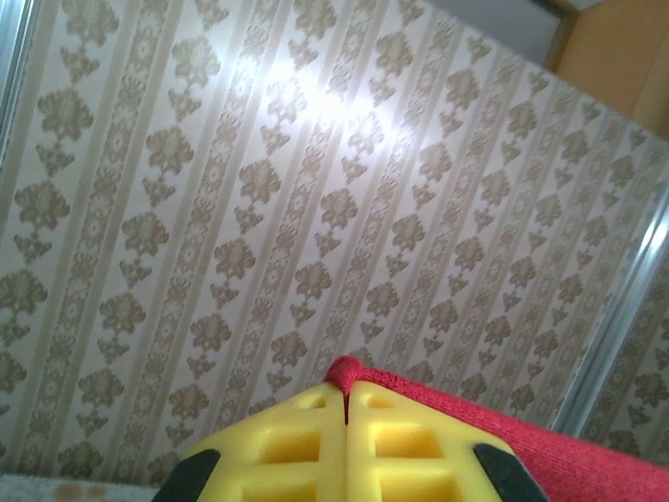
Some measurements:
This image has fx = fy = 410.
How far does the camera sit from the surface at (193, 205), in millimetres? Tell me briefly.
That's 637 mm.
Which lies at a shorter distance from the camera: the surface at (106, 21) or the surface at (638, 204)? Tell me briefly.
It looks like the surface at (106, 21) is nearer.
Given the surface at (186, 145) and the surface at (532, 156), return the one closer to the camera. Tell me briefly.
Should be the surface at (186, 145).
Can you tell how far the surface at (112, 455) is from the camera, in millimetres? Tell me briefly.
Estimated at 690 mm.
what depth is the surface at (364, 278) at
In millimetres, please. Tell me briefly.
Around 746 mm.
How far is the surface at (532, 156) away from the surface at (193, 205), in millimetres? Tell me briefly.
approx 629 mm
